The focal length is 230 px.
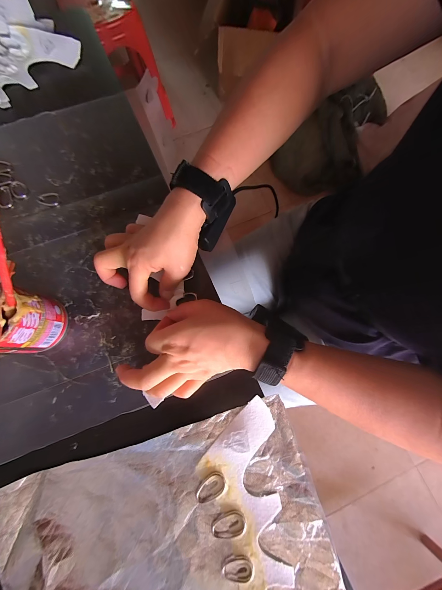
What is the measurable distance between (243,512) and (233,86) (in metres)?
1.633

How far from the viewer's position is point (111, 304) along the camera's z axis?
0.902 feet

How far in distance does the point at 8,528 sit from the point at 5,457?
0.199 feet

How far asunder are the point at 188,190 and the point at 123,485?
0.955 feet

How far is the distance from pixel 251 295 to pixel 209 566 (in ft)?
1.133

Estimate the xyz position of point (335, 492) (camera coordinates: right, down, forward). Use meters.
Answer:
(0.428, 0.740, 0.863)

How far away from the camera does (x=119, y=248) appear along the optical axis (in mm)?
244

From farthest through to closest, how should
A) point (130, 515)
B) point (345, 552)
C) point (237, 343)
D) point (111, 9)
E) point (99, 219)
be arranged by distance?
point (111, 9), point (345, 552), point (99, 219), point (130, 515), point (237, 343)

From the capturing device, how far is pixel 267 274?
43.6 cm

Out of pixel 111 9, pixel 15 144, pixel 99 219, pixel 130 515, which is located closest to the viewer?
pixel 130 515

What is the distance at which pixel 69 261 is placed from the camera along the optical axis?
28.5 cm

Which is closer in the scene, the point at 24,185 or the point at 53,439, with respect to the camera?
the point at 53,439

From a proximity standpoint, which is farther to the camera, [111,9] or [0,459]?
[111,9]

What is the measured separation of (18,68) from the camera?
352 mm

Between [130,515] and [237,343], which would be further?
[130,515]

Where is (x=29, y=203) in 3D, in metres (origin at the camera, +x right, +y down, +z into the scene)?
(-0.256, -0.122, 0.308)

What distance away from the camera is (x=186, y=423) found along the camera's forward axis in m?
0.240

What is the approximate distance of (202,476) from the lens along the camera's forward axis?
0.231 metres

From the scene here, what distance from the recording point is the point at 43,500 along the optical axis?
0.226 metres

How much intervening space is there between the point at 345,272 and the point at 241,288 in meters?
0.188

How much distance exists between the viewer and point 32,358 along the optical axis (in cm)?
26.0

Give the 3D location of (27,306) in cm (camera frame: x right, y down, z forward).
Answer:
(-19.2, 1.1, 22.8)

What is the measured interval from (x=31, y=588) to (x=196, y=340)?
0.885 feet
